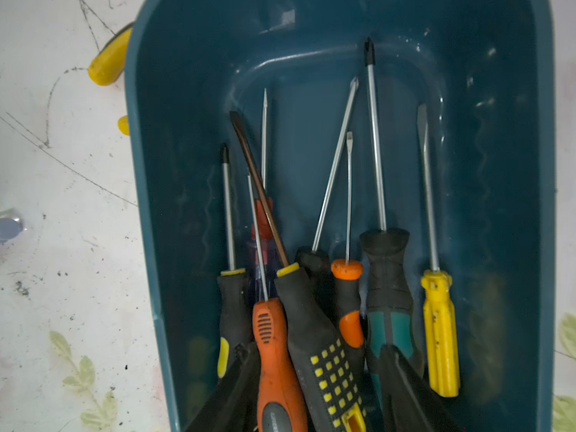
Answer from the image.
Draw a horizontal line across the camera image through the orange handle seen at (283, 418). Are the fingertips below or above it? In the camera image, the fingertips are above the orange handle seen at (283, 418).
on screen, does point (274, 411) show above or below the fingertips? In the photo, point (274, 411) is below the fingertips.
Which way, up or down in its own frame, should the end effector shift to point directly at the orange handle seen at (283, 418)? It's down in the gripper's frame.
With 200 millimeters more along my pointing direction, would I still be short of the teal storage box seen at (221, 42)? Nope
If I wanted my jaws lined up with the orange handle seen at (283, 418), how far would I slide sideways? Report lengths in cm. From here, 1.8 centimeters left.
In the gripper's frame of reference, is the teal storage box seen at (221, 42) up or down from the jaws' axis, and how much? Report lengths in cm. It's 10.3 centimeters up.
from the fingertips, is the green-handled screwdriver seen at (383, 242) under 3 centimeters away Nope
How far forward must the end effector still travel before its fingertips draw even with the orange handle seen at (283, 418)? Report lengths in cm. Around 1.3 centimeters to go.
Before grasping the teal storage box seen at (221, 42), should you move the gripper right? Nope
